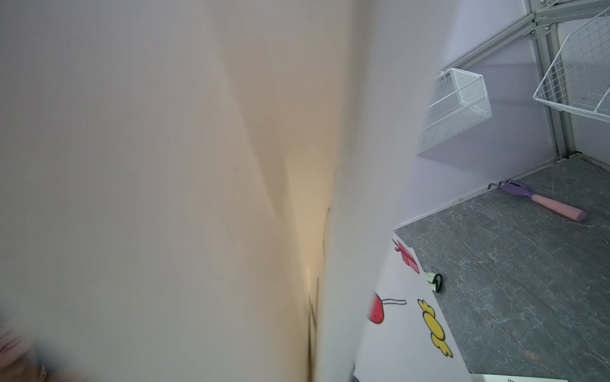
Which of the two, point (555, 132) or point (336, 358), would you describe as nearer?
point (336, 358)

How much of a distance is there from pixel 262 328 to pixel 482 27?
2.570 ft

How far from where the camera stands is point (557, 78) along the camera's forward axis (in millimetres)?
541

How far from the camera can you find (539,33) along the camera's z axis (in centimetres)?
51.8

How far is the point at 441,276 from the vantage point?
0.577m

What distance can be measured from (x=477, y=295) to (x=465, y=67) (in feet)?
1.783

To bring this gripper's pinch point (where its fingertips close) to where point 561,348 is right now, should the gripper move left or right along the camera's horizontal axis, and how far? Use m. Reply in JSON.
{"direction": "right", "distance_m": 0.452}

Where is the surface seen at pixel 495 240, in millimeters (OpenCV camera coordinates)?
(507, 136, 573)

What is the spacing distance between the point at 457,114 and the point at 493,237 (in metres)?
0.331

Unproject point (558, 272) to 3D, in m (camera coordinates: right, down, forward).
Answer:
(0.534, 0.172, 0.452)

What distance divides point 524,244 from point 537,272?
0.074 m

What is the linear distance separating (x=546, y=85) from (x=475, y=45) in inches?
8.43

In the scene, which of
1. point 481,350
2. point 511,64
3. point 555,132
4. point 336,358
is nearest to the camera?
point 336,358

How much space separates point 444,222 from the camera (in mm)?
703

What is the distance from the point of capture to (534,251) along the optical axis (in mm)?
503

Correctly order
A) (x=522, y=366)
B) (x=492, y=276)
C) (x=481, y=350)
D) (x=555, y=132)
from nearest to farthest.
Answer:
(x=522, y=366)
(x=481, y=350)
(x=492, y=276)
(x=555, y=132)

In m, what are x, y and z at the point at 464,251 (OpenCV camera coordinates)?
(0.443, 0.171, 0.601)

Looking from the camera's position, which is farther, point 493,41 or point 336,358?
point 493,41

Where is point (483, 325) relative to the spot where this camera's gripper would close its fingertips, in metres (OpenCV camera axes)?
(0.383, 0.233, 0.368)

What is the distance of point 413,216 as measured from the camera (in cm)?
79.9

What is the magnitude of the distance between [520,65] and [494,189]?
1.085 feet

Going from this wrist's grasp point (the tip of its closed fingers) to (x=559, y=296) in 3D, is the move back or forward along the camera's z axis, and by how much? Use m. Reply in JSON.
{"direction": "forward", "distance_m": 0.332}

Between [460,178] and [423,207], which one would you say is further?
[423,207]

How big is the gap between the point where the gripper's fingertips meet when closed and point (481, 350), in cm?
56.3

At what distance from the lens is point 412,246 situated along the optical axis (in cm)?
71.3

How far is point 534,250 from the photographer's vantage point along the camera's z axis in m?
0.505

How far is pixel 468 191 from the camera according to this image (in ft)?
2.407
